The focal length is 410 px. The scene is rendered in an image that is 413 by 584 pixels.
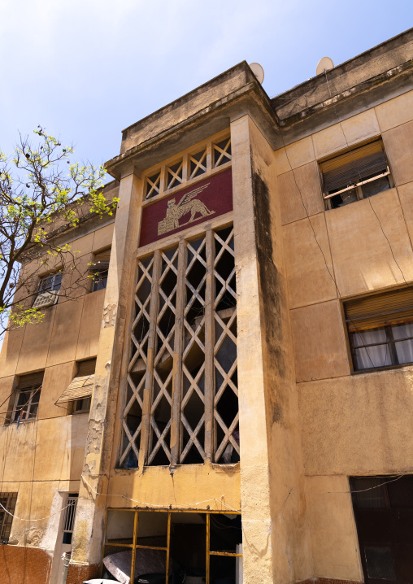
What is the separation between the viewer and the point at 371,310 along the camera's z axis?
745 centimetres

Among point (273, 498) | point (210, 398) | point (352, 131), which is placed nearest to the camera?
point (273, 498)

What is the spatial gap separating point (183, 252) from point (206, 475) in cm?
448

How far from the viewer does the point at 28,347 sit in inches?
496

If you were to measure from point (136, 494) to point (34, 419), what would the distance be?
5141 millimetres

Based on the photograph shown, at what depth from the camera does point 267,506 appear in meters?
5.84

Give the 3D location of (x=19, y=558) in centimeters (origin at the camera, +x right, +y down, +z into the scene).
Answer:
(-439, 626, 975)

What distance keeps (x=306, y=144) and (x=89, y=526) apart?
895cm

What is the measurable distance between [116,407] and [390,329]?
546cm

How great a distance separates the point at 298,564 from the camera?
6.11 m

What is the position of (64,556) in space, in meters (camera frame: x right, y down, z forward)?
(-3.16, 5.89, 9.23)

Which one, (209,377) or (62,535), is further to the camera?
(62,535)

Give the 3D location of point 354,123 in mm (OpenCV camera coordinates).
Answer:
(3169, -3603, 8859)

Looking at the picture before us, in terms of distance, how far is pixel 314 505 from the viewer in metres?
6.73

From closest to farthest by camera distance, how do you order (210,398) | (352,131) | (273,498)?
(273,498) → (210,398) → (352,131)

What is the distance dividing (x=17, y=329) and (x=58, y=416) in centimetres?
385

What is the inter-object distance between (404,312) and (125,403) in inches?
219

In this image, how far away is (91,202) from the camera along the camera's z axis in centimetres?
1338

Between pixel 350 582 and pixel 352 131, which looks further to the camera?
pixel 352 131

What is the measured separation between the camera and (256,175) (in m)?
8.57

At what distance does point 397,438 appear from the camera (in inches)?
249

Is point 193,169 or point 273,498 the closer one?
point 273,498

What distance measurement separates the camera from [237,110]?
9227 mm
